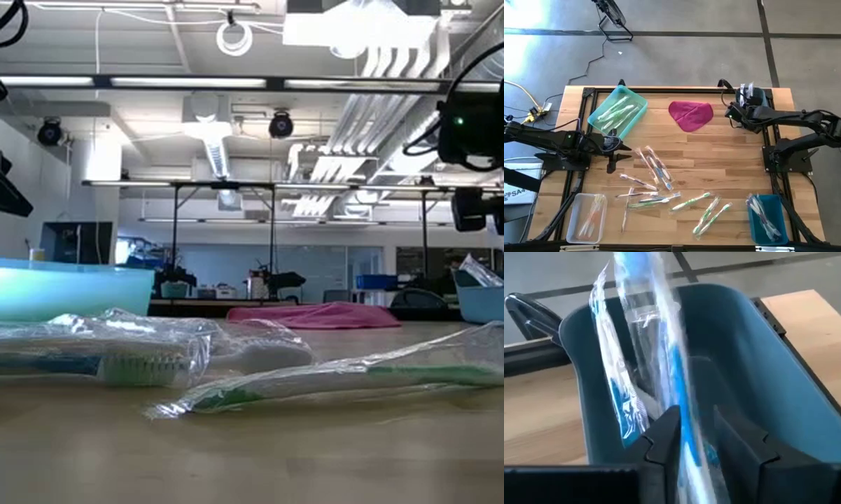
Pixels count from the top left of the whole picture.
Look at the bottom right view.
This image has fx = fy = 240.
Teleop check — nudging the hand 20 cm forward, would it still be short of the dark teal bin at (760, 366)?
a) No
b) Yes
a
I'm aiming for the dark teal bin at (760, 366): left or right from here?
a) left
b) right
b
